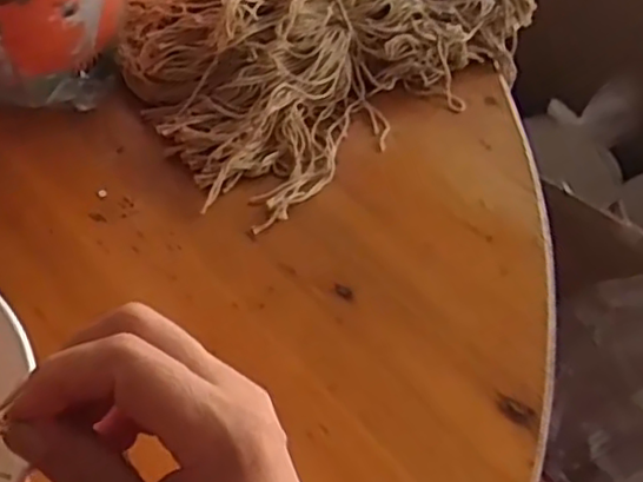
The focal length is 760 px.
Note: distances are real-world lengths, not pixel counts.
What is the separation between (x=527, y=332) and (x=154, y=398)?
1.046 feet

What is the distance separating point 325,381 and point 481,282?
127 mm

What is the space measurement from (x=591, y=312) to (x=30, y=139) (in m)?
0.460

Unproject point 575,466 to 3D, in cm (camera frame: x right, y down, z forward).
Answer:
(21.3, 19.1, 68.1)

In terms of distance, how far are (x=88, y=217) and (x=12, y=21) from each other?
0.436 ft

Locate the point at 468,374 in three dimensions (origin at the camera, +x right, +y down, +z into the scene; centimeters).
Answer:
(8.3, 7.6, 45.2)

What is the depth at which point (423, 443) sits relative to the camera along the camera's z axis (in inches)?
16.56

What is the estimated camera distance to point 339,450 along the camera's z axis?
0.412 meters

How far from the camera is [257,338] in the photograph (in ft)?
1.451

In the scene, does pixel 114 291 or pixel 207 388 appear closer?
pixel 207 388

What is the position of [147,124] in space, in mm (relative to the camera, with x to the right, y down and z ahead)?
(-123, -83, 530)

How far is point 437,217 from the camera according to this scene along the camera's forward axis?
1.729ft

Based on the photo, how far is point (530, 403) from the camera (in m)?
0.449

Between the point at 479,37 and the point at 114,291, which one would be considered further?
the point at 479,37

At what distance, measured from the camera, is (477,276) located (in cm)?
50.0

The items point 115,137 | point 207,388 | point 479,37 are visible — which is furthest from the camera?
point 479,37

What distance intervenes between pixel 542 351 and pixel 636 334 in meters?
0.200

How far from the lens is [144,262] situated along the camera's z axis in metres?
0.459

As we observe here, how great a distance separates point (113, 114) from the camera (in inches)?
20.73

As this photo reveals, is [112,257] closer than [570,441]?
Yes

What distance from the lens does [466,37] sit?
61.8 cm

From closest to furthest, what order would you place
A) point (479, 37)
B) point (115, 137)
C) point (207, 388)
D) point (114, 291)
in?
point (207, 388) < point (114, 291) < point (115, 137) < point (479, 37)

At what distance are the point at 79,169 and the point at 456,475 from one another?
30.2 cm
